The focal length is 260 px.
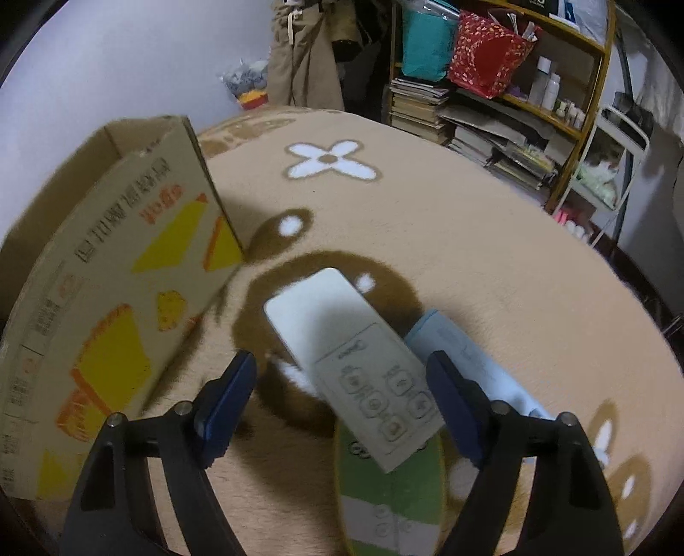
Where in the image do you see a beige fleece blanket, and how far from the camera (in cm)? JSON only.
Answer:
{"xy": [470, 239], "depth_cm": 18.9}

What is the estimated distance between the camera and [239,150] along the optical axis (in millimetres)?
278

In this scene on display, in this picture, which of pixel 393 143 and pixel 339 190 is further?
pixel 393 143

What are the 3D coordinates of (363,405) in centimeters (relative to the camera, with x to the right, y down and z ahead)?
(1.0, 5.5, 11.1)

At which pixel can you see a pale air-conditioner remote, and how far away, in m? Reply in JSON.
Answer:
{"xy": [342, 342], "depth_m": 0.127}

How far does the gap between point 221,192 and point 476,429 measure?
0.856 feet

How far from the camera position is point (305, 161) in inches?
9.77

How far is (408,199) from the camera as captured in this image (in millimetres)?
212

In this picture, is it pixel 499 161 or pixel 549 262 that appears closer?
pixel 549 262

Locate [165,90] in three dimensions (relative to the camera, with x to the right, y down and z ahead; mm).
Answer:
(-704, -781, 664)

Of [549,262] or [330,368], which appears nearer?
[330,368]

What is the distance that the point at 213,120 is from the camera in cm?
91.9

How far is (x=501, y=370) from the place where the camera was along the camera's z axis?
4.46 inches

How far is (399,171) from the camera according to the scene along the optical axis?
238 mm

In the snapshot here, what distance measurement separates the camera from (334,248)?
18.1 centimetres

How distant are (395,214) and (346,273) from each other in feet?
0.228

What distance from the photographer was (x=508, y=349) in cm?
14.1

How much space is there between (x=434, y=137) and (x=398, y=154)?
28.72 inches

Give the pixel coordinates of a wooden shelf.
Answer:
(564,126)

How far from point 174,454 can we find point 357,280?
0.140m
